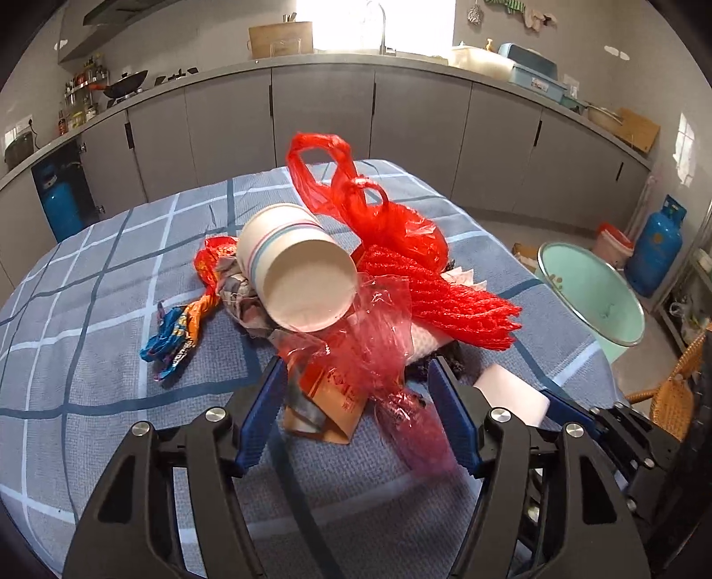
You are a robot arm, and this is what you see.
To fit around the white paper cup at x=302, y=278, the fingers should spread 46 mm.
The distance between the lens and the white paper cup at x=302, y=278 is 132 mm.
